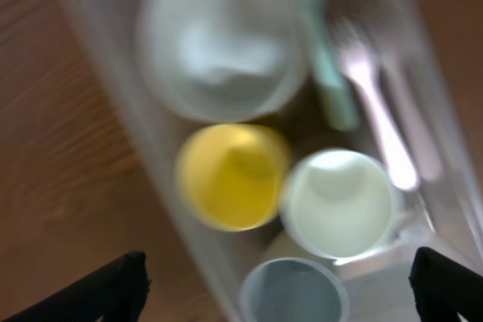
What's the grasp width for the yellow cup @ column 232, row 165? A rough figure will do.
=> Just about 8cm.
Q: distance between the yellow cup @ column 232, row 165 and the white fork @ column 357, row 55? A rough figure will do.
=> ~15cm
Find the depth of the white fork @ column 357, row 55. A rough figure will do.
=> I'd estimate 26cm.
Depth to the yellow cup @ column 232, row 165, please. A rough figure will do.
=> 27cm.
